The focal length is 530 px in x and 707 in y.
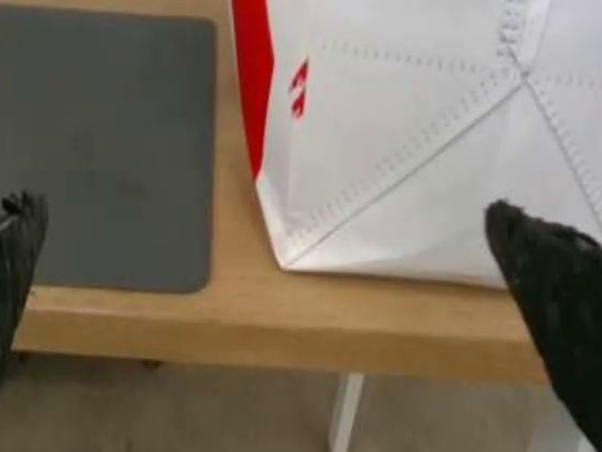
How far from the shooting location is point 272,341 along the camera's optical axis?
28.8 cm

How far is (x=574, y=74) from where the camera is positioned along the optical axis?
265 mm

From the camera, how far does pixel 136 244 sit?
31.5 centimetres

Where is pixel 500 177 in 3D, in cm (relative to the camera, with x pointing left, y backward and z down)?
(-9.9, -28.3, -1.8)

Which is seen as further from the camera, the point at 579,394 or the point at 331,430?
the point at 331,430

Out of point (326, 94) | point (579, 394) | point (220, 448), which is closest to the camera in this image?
point (579, 394)

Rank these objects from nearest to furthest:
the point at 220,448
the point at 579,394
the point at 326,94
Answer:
the point at 579,394, the point at 326,94, the point at 220,448

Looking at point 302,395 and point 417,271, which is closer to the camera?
point 417,271

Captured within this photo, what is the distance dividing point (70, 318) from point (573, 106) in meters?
0.264

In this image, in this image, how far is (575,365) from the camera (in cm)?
10.6

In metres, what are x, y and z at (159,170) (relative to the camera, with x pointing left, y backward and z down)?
(0.103, -0.375, -0.030)

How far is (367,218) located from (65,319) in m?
0.168

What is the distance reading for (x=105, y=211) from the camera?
330 millimetres

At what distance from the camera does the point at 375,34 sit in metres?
0.258

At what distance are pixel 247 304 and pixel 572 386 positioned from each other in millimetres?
204

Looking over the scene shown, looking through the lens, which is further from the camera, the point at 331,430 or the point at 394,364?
the point at 331,430

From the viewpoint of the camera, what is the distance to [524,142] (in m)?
0.276

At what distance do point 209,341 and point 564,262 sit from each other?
0.207 m

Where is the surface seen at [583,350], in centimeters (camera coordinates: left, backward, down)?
(-5.0, -10.4, 1.7)

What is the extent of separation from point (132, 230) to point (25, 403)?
3.537 feet

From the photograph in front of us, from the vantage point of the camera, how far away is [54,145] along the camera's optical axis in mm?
378

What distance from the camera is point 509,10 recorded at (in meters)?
0.253

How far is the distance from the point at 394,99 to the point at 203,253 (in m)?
0.130
